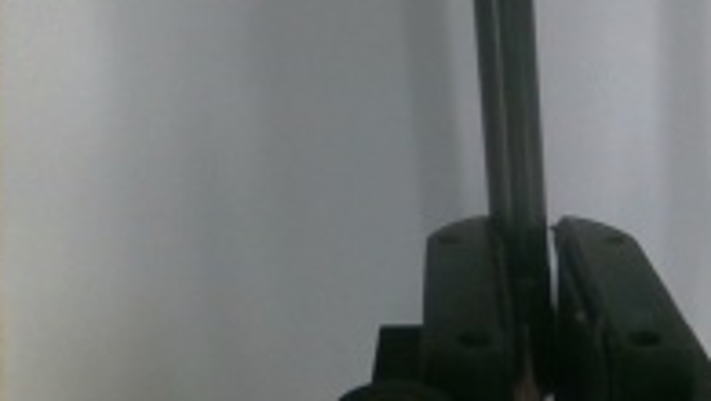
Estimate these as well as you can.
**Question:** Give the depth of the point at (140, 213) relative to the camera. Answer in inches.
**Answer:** It's about 6.4 in away.

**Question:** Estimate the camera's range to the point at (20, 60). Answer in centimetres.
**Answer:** It's about 16.8 cm away.

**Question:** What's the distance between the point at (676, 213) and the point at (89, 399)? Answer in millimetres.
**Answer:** About 121 mm apart.

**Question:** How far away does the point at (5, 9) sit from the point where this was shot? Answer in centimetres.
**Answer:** Approximately 16.8 cm.

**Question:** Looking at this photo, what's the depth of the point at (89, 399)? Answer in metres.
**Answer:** The depth is 0.165 m.

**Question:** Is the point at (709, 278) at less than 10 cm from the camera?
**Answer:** No.

